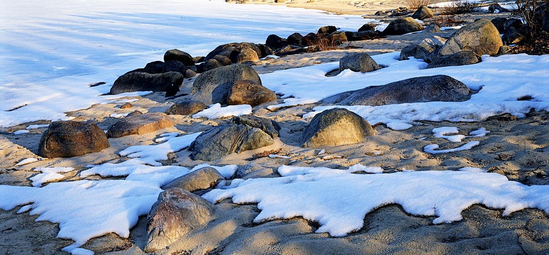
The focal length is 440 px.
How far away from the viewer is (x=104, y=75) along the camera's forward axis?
36.0 ft

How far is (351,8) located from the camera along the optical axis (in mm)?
31688

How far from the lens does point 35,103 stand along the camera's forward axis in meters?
8.27

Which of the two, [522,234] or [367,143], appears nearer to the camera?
[522,234]

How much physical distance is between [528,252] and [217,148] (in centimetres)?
294

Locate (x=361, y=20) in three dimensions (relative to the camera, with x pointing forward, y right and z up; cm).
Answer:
(2242, 445, 547)

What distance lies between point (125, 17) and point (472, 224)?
27.7m

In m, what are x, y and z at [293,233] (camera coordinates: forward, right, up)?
(2.50, 0.11, -0.61)

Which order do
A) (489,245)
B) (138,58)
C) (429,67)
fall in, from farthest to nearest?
(138,58), (429,67), (489,245)

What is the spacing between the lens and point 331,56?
36.0ft

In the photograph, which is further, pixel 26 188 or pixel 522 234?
pixel 26 188

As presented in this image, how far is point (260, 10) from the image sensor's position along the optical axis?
102 ft

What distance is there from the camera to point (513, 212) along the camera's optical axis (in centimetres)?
243

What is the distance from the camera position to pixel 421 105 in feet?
16.9

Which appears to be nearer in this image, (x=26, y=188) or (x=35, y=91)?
(x=26, y=188)

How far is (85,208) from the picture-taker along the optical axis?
319cm

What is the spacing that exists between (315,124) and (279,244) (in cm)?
218

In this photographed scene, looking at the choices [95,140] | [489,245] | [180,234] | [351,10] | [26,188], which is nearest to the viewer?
[489,245]

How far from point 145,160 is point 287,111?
223 cm

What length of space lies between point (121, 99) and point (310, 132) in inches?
200

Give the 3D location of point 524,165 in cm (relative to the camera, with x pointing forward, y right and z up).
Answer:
(313, 179, -28)

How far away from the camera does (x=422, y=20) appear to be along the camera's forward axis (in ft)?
62.1

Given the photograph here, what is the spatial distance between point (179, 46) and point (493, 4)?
546 inches
